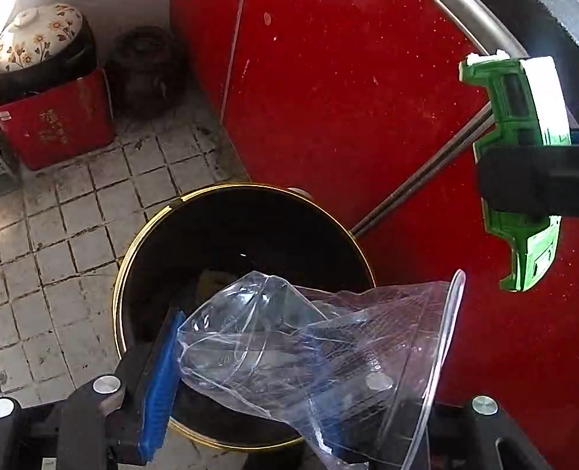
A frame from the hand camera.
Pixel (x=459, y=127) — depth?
26.8 cm
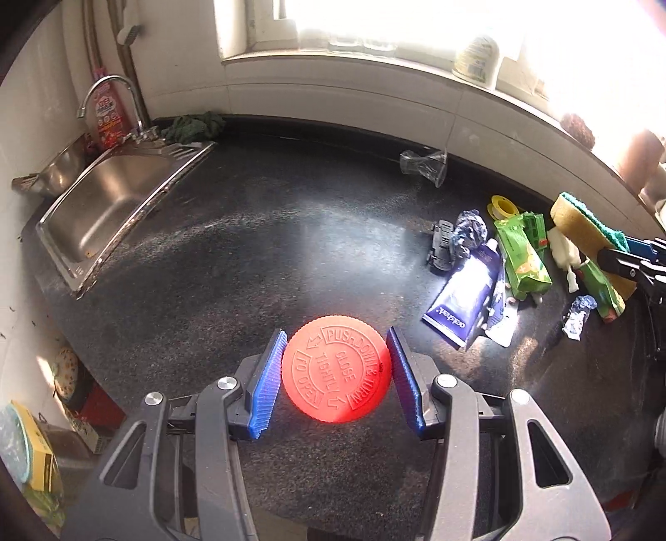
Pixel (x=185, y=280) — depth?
26.6 cm
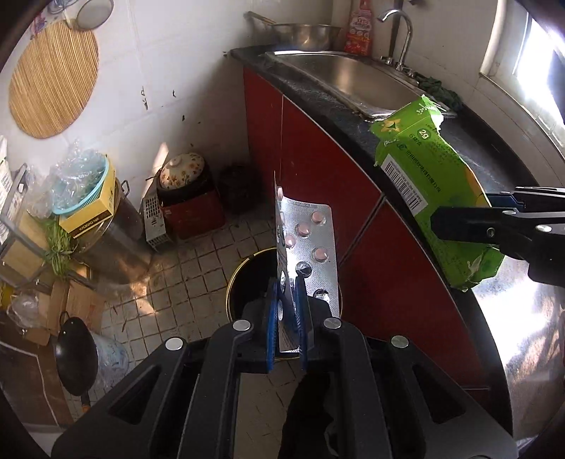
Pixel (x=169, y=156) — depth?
91.6 cm
